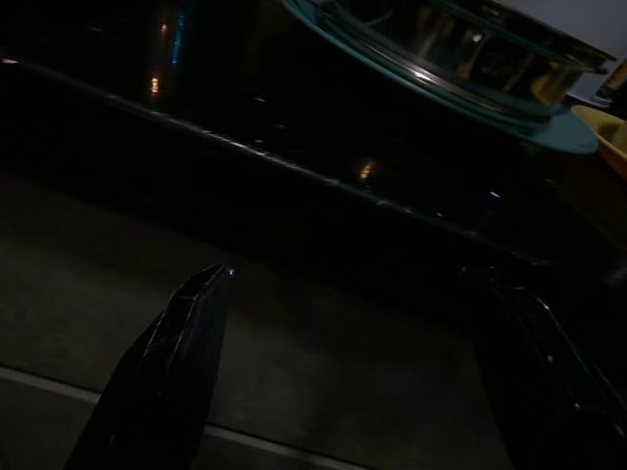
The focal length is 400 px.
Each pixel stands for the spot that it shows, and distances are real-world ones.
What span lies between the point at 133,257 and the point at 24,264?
56 millimetres

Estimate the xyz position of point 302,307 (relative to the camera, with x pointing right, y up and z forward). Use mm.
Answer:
(-7, -36, 188)

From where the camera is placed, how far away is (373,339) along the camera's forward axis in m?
0.195

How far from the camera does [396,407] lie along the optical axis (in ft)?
0.732

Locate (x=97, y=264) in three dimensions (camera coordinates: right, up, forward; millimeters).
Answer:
(-100, -15, 180)

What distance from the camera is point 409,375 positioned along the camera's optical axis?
19.3 centimetres

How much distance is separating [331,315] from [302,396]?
0.197ft

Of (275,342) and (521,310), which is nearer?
(521,310)

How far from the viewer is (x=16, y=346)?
209 mm

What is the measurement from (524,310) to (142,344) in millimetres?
78

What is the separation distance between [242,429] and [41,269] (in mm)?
137

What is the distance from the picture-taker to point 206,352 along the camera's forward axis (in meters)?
0.087

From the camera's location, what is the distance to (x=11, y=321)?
0.656 feet

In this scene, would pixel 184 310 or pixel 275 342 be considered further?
pixel 275 342

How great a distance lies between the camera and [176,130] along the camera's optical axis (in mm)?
130

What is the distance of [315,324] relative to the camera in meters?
0.194

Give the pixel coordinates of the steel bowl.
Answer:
[460,49]

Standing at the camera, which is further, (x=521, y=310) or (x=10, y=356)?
(x=10, y=356)
